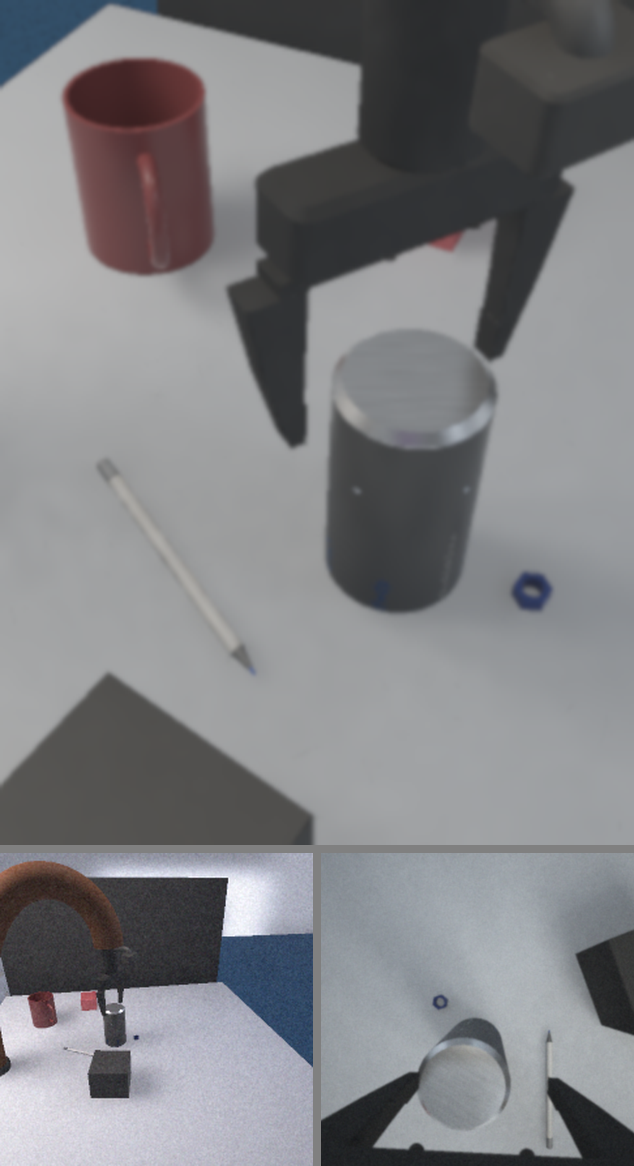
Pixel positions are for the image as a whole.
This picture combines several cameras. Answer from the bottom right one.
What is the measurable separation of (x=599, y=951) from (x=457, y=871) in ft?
0.60

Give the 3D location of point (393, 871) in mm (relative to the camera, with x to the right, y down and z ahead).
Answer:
(-99, -162, 265)

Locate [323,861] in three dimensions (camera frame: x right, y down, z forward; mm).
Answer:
(-181, -174, 269)

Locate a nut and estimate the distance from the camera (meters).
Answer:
(444, 1002), 0.265 meters

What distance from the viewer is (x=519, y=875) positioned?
0.839ft

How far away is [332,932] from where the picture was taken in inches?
10.84

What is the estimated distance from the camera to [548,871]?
0.831 ft

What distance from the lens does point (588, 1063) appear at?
269mm

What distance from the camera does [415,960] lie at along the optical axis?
27.2cm

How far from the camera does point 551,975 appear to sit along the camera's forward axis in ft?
0.86

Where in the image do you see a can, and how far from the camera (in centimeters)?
[466, 1076], 15.4 centimeters

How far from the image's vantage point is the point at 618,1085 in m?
0.27

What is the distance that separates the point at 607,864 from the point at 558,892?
0.06 meters

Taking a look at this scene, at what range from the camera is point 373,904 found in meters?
0.27

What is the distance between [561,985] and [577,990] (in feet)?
0.07

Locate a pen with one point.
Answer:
[548, 1103]
